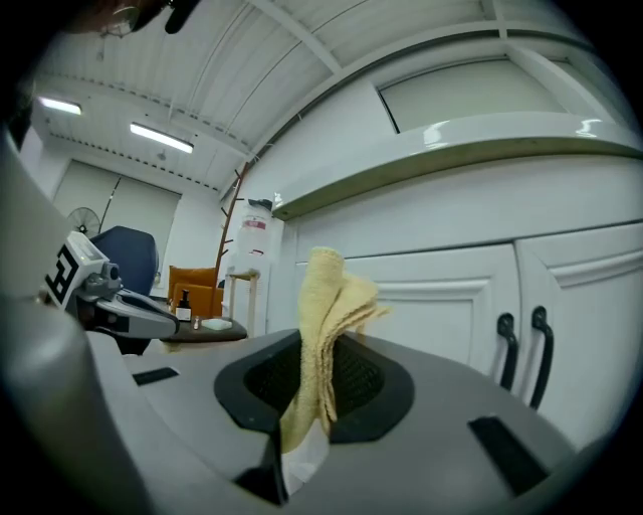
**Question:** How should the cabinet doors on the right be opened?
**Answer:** Pull them by their black handles.

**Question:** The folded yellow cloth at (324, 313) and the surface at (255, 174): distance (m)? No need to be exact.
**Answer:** 2.7

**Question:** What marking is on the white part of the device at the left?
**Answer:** A black, blocky square-like symbol

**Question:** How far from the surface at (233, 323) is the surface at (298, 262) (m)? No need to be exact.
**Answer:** 0.6

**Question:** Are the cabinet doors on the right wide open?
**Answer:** No, they're closed.

